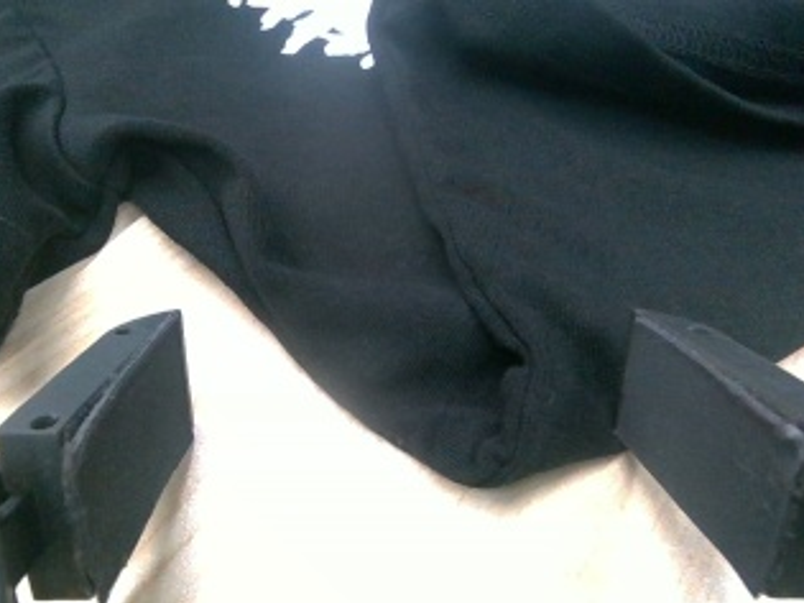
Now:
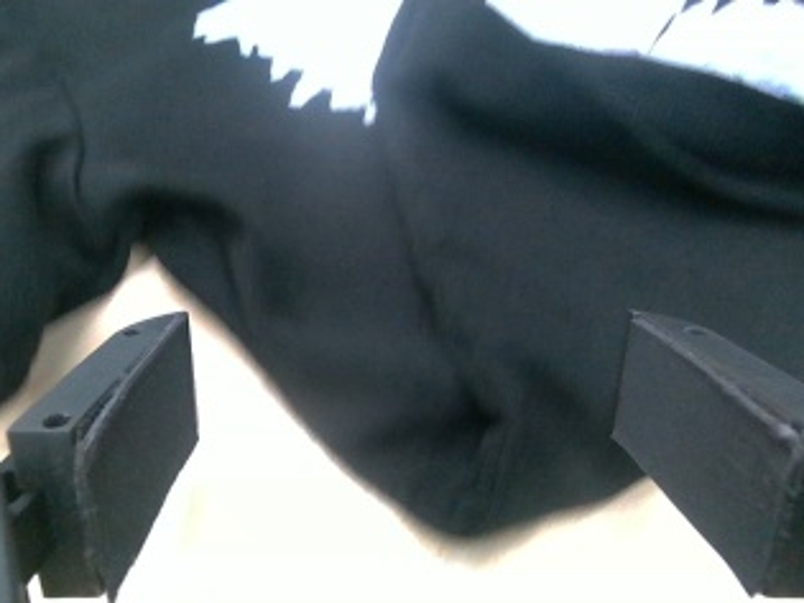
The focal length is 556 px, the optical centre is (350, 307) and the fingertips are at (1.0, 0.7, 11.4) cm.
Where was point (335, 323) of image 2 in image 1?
[339, 267]
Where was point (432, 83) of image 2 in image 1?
[433, 19]
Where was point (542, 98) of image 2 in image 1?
[551, 24]
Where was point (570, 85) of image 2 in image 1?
[581, 8]
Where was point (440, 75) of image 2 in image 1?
[441, 10]
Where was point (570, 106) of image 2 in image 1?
[582, 31]
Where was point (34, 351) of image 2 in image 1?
[14, 315]
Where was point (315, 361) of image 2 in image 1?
[318, 304]
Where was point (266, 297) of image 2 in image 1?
[264, 244]
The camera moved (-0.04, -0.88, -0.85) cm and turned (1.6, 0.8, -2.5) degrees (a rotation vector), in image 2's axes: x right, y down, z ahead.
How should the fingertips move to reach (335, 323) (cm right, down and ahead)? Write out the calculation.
Match in image 1: (339, 267)
Lens distortion: small
With the camera's turn undone = (339, 267) rotated by (-1.6, -0.8, 2.5) degrees = (333, 282)
Shift in y = 282 - 323 = -41 px
Pixels from centre = 282 - 307 = -25 px
Depth = (focal length · move down - pixels from centre · move ahead) / shift = (556 · (-0.88) - (-25) · (-0.85)) / (-41) = (-489.28 - 21.25) / (-41) = -510.53 / (-41) = 12.5 cm
Right of the camera = (x - centre x) · depth / focal length = (335 - 350) · 12.5 / 556 = -0.3 cm
Down from the camera = (y - centre y) · depth / focal length = (323 - 307) · 12.5 / 556 = 0.4 cm
From the fingertips = (right, down, depth) - fingertips = (-0.3, 0.4, 12.5) - (1.0, 0.7, 11.4) = (-1.3, -0.3, 1.1) cm
Between the fingers? maybe
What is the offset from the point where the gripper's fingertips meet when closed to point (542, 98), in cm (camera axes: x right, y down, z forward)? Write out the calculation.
Match in image 1: (551, 24)
Lens distortion: small
With the camera's turn undone = (551, 24) rotated by (-1.6, -0.8, 2.5) degrees = (551, 53)
Shift in y = 53 - 98 = -45 px
Pixels from centre = 53 - 307 = -254 px
Depth = (focal length · move down - pixels from centre · move ahead) / shift = (556 · (-0.88) - (-254) · (-0.85)) / (-45) = (-489.28 - 215.9) / (-45) = -705.18 / (-45) = 15.7 cm
Right of the camera = (x - centre x) · depth / focal length = (542 - 350) · 15.7 / 556 = 5.4 cm
Down from the camera = (y - centre y) · depth / focal length = (98 - 307) · 15.7 / 556 = -5.9 cm
From the fingertips = (right, down, depth) - fingertips = (5.4, -5.9, 15.7) - (1.0, 0.7, 11.4) = (4.4, -6.6, 4.3) cm
Between the fingers? no
